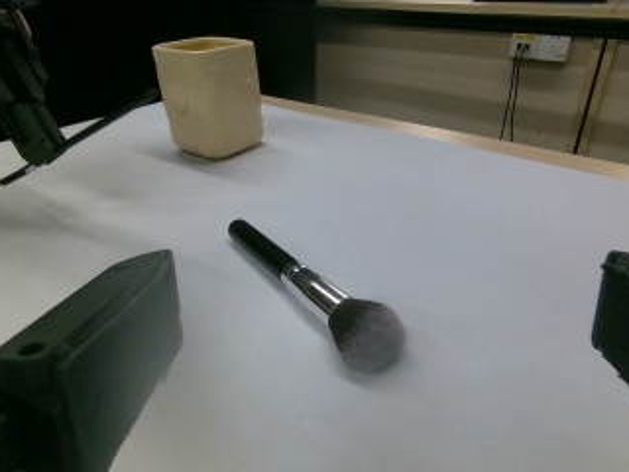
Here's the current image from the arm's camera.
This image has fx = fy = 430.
Subtracting the camera distance of the cup at (207, 67) from that of the makeup brush at (364, 323), is the result positive or negative?
negative
Measuring how far the makeup brush at (364, 323) is from the cup at (207, 67), with the tape's end hooked on the cup at (207, 67), which way does the tape run across the photo: right or left?
right
As the camera sees it, on which side, left or right, is the makeup brush at (364, 323) free to be touched without a sideways swipe also catching the cup at (207, 67)?
right
